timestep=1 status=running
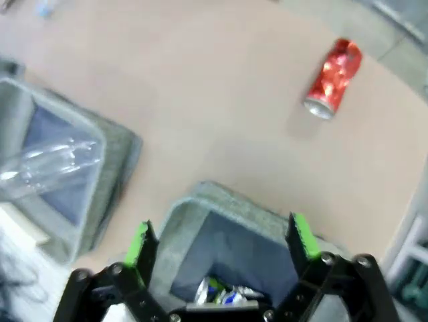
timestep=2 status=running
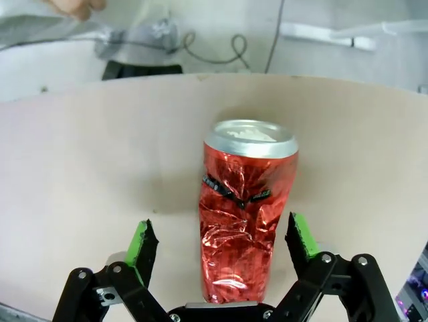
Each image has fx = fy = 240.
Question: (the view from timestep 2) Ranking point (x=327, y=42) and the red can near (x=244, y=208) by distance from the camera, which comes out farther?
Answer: Point (x=327, y=42).

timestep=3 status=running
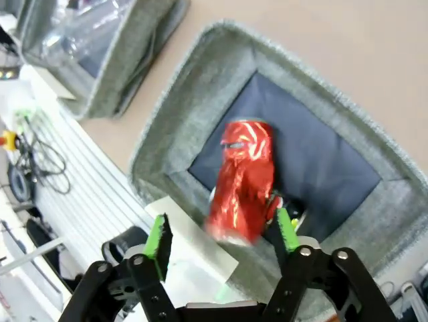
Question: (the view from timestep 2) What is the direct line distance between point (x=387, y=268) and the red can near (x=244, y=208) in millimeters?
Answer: 231 millimetres.

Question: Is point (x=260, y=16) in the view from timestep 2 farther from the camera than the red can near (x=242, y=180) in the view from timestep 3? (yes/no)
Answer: Yes.

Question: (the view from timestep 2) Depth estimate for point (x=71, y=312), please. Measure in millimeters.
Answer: 68 millimetres.

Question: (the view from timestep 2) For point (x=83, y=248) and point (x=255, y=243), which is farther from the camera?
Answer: Point (x=83, y=248).

